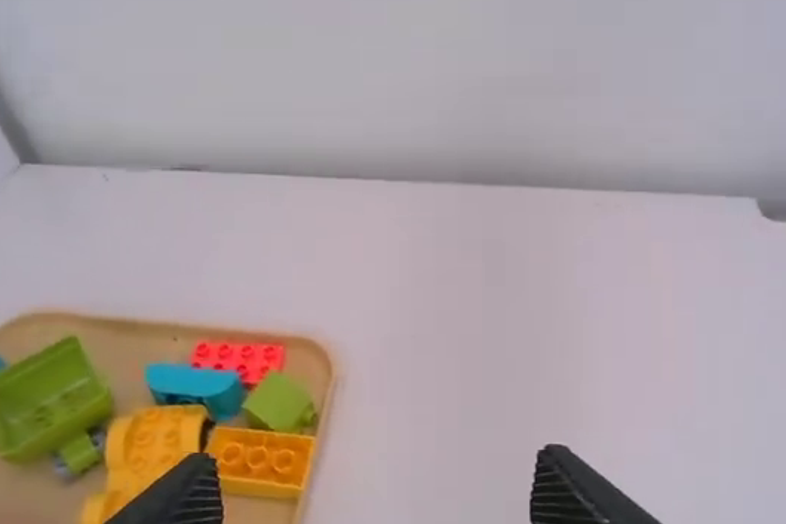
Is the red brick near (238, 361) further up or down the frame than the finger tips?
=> up
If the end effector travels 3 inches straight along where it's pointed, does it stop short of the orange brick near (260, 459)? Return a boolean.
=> true
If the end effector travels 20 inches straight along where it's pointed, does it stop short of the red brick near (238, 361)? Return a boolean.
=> false
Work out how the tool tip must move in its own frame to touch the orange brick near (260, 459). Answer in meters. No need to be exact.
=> left by 0.07 meters, down by 0.18 meters and forward by 0.18 meters
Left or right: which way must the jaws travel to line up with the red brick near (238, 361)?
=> left
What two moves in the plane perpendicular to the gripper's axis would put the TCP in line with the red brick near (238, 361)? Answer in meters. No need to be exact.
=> left by 0.10 meters and down by 0.16 meters
